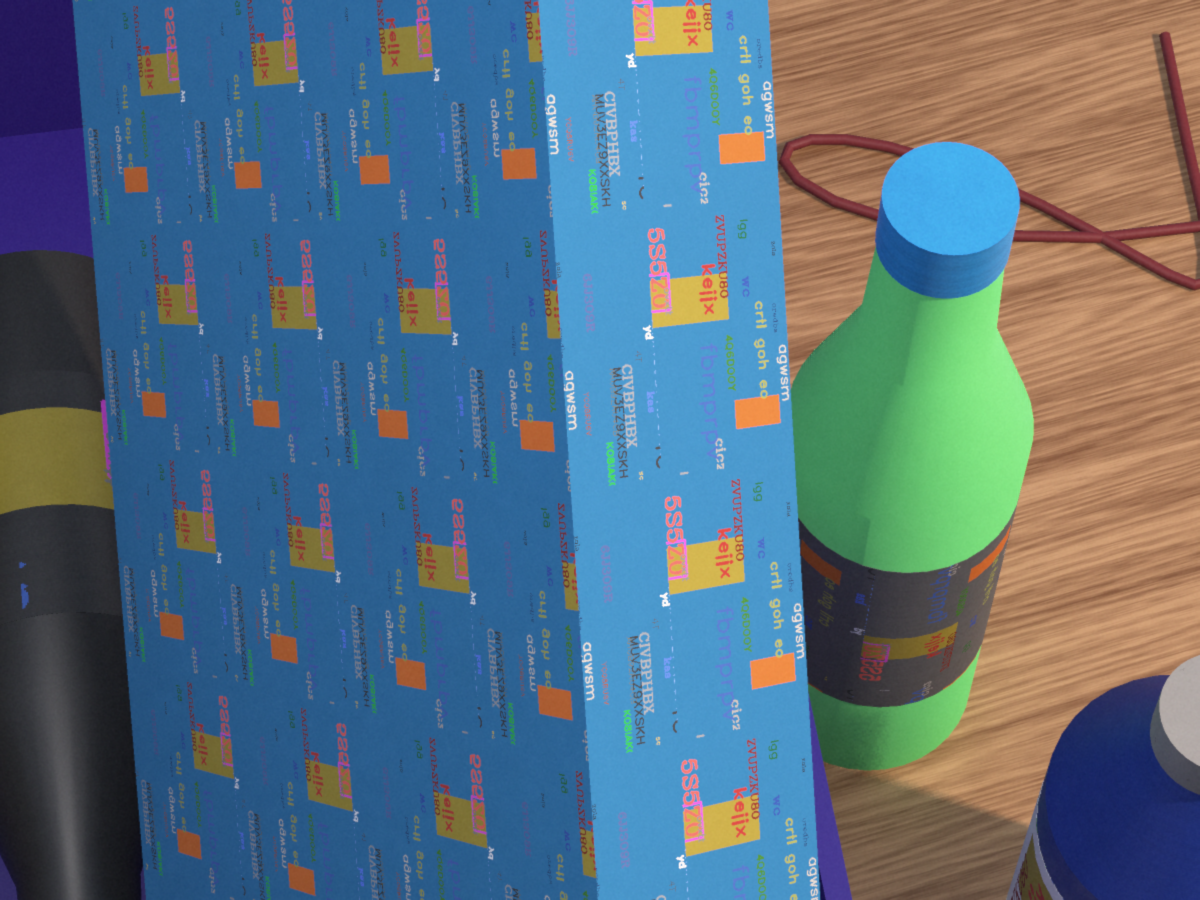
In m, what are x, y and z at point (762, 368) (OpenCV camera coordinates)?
(0.033, -0.017, 0.643)

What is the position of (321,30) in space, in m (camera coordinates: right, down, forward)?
(-0.059, -0.089, 0.673)

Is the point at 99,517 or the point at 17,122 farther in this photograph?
the point at 17,122

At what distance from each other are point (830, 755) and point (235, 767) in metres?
0.19

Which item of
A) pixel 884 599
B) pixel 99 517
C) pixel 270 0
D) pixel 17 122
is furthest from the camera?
pixel 17 122

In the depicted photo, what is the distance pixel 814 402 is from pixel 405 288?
0.436 feet

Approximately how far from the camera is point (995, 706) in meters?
0.88

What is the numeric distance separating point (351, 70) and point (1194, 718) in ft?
0.77

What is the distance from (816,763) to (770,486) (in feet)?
0.38

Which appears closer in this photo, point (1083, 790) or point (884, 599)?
point (1083, 790)

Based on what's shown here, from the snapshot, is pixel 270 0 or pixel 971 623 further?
pixel 971 623

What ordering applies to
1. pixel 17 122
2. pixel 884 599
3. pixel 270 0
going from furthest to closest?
pixel 17 122 > pixel 884 599 > pixel 270 0

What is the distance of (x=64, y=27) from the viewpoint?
3.054 feet

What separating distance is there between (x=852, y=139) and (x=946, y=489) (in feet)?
0.83

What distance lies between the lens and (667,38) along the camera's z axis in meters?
0.62

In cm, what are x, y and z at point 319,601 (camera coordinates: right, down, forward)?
(-6.2, 3.4, 70.1)

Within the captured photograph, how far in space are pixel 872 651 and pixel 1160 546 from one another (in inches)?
5.37

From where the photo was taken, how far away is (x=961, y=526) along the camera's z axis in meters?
0.76

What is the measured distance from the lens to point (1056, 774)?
743mm

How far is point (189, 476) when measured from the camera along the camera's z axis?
74.4 cm

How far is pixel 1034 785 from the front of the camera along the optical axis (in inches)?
34.16

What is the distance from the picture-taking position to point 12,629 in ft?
2.69

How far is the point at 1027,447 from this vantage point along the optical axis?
2.491 ft
